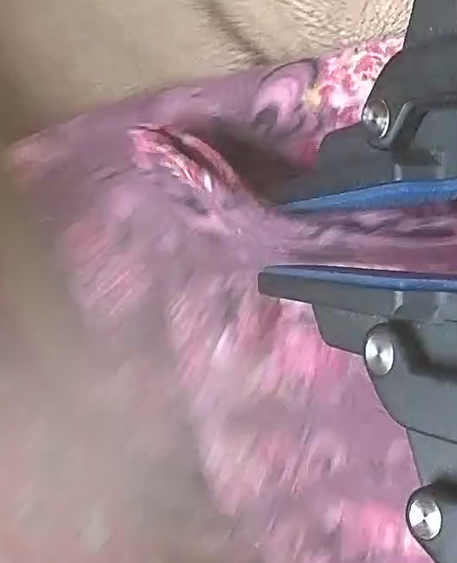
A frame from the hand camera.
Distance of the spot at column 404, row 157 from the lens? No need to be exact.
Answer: ~0.08 metres
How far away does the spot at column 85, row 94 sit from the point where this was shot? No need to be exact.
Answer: ~0.17 metres
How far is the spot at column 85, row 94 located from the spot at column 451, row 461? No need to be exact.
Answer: ~0.15 metres
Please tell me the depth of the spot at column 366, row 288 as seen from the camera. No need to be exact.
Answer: ~0.09 metres
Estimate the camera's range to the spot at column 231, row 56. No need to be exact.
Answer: ~0.14 metres
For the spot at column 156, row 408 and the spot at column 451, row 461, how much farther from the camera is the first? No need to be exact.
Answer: ~0.17 metres
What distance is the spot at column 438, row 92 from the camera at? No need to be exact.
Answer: ~0.07 metres
